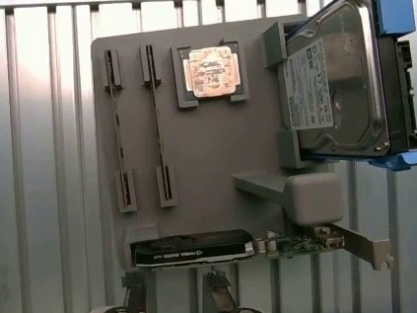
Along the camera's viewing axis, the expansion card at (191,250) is 288 mm out.
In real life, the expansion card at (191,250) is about 158 mm long.
